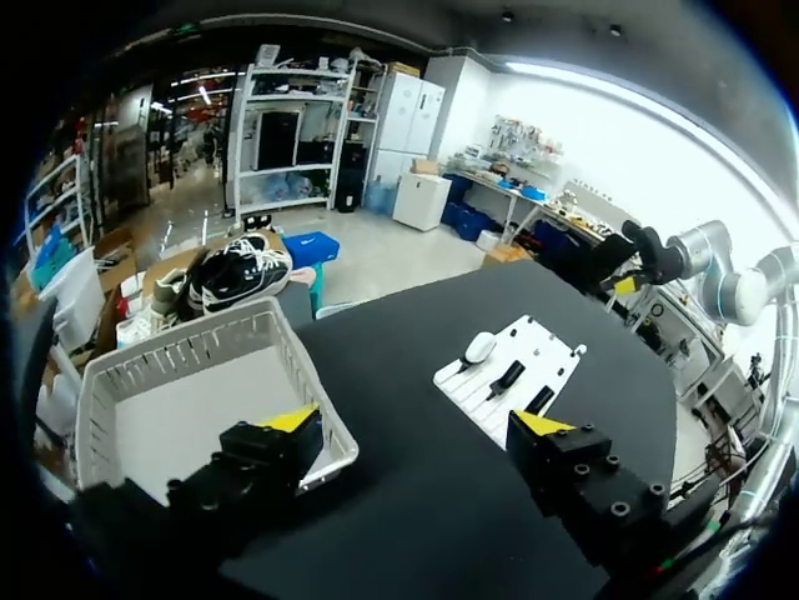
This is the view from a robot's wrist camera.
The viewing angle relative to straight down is 54 deg.
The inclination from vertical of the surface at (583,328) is 90 deg.
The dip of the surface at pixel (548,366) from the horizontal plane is 0 deg.
